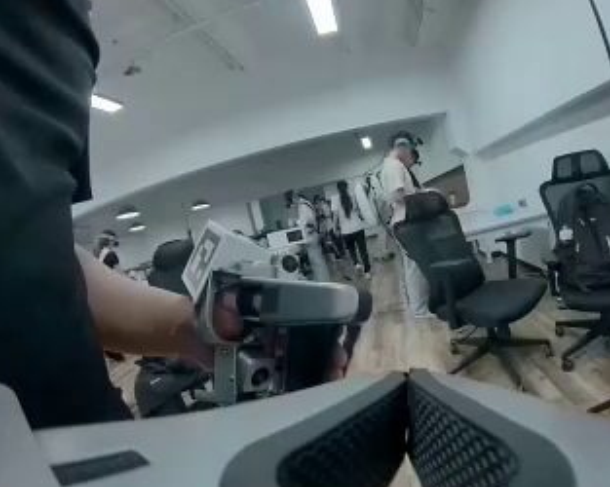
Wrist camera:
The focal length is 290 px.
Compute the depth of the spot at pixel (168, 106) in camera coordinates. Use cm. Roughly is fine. approx. 391 centimetres
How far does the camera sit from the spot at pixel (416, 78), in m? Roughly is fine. approx. 3.19 metres
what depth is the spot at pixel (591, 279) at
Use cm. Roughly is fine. approx. 94 centimetres
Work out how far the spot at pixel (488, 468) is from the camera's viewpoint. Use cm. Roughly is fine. approx. 5 centimetres
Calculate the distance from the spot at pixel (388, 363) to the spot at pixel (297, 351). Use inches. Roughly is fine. approx. 78 inches
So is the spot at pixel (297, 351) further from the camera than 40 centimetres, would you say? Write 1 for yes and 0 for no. 0
